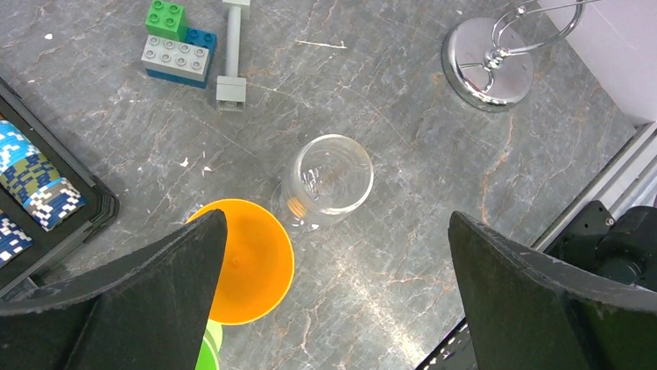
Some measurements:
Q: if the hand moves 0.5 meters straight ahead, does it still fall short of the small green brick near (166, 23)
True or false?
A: false
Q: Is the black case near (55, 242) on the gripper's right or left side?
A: left
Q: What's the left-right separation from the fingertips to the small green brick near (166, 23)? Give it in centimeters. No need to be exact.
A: 18 centimeters left
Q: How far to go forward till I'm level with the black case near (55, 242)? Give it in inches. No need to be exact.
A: 3 inches
